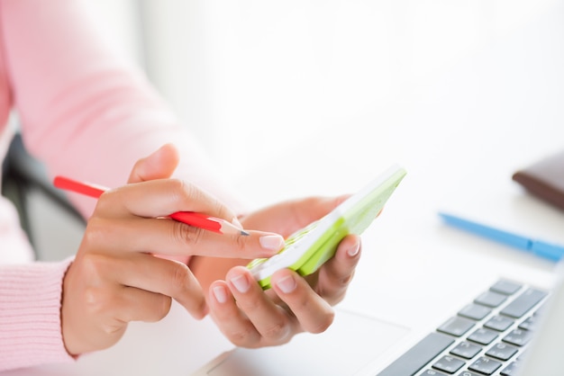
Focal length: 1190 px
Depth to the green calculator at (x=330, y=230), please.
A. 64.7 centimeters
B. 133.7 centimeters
A. 64.7 centimeters
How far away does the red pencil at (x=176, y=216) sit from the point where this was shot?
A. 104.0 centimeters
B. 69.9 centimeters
B. 69.9 centimeters
